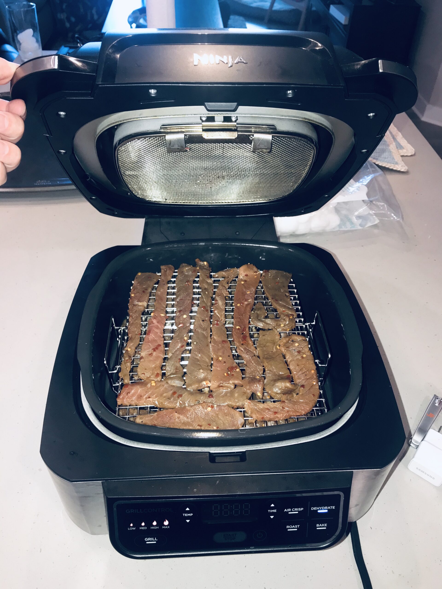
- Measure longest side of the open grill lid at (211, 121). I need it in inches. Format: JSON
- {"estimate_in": 13.2}
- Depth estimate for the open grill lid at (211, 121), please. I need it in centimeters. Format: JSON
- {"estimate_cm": 53.0}
